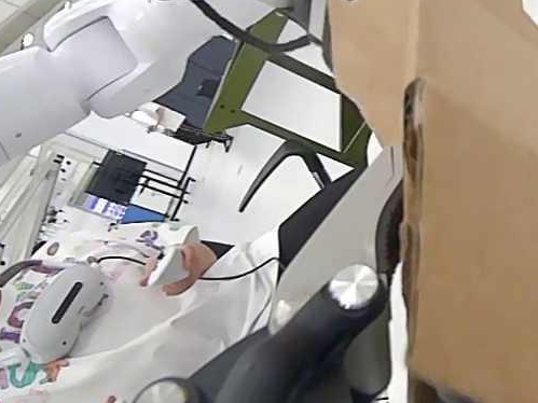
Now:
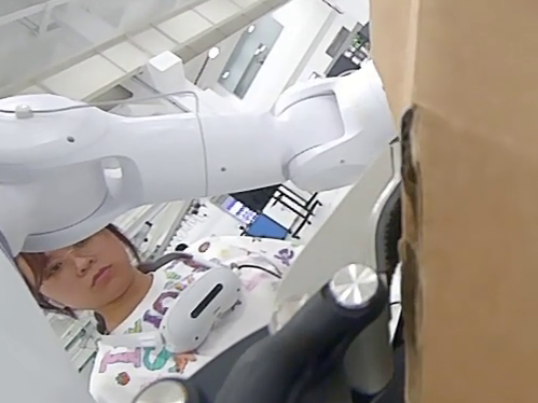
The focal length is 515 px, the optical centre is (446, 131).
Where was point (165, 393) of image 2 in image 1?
on the gripper
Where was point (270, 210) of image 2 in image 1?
[138, 199]
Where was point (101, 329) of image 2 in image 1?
out of view
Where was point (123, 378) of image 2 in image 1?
out of view
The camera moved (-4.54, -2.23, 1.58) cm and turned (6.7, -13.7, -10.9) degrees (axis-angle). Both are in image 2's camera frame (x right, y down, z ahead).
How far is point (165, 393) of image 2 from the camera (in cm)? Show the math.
In image 1: it moves with the camera, so can't triangulate
Depth ≈ 6.9 cm
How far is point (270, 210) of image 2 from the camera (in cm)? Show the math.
In image 1: (138, 199)
Lens distortion: too large to triangulate
Depth ≈ 493.6 cm
